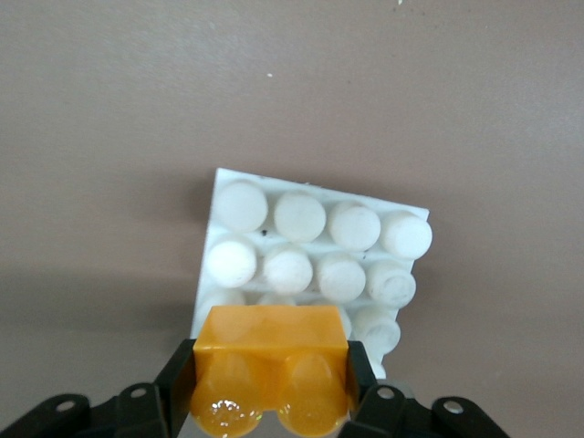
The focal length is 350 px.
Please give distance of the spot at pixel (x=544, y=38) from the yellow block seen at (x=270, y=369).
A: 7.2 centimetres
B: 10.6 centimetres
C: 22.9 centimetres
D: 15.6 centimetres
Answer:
C
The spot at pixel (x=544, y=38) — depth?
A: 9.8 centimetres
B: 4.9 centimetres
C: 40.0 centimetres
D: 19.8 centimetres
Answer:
D
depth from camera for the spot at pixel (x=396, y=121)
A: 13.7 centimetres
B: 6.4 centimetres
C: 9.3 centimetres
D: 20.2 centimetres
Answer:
D
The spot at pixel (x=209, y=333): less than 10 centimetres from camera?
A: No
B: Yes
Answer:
A
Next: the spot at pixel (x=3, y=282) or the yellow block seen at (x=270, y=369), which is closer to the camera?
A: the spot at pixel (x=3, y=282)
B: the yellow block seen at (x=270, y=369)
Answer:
B
